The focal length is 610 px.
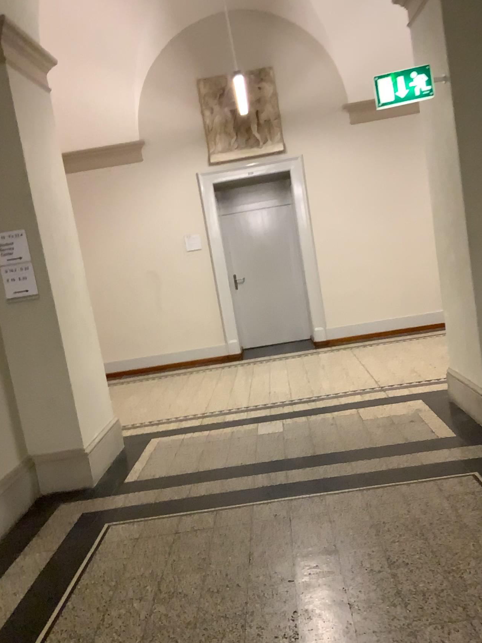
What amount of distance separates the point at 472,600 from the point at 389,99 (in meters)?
3.06

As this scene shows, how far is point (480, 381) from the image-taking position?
3811mm

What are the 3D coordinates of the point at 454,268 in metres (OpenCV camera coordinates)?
(1.47, -0.37, 4.13)

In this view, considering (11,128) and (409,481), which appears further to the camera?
(11,128)

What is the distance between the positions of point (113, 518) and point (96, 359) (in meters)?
1.55

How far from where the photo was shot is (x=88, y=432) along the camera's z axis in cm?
427

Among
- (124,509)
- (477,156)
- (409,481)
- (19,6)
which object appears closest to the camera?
(409,481)

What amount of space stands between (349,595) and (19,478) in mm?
2385

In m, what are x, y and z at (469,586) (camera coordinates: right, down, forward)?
(0.86, 1.00, 2.27)

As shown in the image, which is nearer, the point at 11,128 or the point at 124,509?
the point at 124,509

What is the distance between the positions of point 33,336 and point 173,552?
5.92ft

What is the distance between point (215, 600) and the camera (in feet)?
8.01

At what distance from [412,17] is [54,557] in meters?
4.24

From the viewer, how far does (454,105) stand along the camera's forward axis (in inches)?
149

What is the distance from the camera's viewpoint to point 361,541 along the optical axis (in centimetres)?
272

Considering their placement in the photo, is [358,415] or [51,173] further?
[358,415]

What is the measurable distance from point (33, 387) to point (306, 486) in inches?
74.7

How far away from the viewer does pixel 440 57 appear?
3852 mm

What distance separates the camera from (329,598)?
2.33 metres

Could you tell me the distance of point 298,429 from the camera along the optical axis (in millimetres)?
4441

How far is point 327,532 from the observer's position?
2852 millimetres

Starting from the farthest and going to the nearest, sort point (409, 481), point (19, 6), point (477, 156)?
point (19, 6) → point (477, 156) → point (409, 481)

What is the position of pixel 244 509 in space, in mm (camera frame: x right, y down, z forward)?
(19, 1014, 3258)
